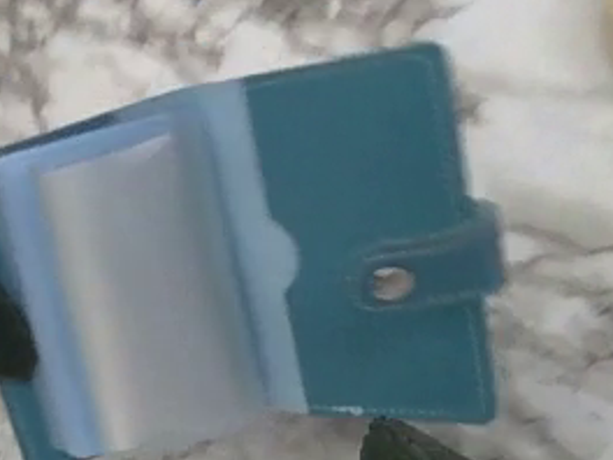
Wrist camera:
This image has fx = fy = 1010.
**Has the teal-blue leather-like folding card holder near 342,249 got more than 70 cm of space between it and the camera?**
nope

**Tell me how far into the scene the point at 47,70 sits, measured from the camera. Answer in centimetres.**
approx. 50.0 cm

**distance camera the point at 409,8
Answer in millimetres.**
approx. 466 mm

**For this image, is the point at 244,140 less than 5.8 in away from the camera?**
nope

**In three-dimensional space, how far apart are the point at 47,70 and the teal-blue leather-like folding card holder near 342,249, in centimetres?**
approx. 27.0 cm

